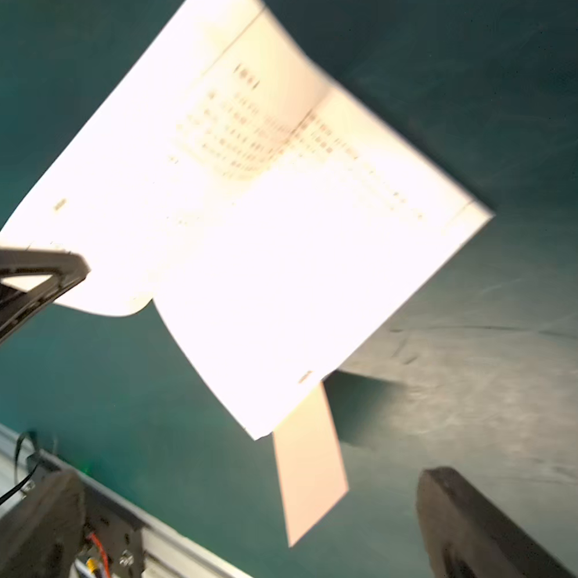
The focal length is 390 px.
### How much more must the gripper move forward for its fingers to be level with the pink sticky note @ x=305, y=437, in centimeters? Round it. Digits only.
11

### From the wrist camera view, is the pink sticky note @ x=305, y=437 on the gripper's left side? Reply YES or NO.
NO

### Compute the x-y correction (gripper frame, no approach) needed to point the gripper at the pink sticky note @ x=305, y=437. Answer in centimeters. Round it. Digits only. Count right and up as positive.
(4, -9)

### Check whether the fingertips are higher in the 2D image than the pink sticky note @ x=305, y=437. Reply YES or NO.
NO

